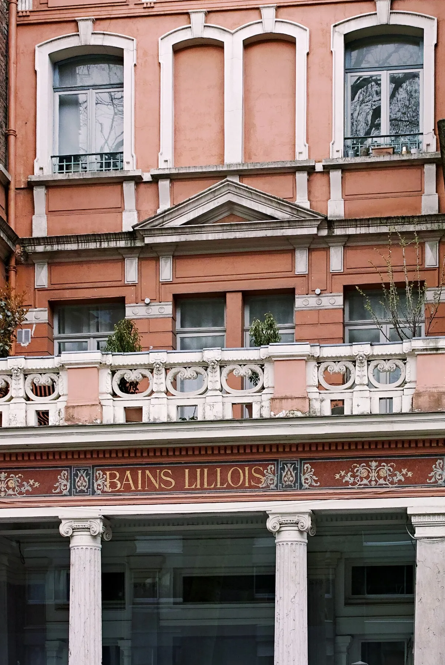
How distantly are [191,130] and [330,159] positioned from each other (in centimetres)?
202

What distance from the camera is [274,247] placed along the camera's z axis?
21512 millimetres

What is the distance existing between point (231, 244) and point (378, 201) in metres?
2.04

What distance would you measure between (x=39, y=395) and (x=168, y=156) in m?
4.45

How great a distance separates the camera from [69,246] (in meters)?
21.8

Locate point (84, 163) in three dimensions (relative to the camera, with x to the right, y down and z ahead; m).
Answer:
(-1.93, -2.37, 22.33)

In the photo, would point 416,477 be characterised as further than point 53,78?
No

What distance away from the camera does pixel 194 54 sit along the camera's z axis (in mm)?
22307

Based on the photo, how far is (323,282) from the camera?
2140cm

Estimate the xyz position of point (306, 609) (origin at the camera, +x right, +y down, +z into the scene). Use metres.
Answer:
(0.95, 3.10, 17.74)

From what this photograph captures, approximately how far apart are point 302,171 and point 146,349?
3180mm

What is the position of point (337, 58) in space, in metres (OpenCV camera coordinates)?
(1.56, -3.71, 21.74)

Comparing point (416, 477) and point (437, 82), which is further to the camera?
point (437, 82)

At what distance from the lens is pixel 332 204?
70.1 ft

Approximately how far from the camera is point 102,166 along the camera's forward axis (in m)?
22.3

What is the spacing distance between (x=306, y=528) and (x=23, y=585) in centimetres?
414

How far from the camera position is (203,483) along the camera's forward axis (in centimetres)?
1799

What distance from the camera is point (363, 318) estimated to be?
21.5 m

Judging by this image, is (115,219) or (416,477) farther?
(115,219)

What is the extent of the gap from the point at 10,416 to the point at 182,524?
2.70 meters

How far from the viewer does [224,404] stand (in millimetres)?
18081
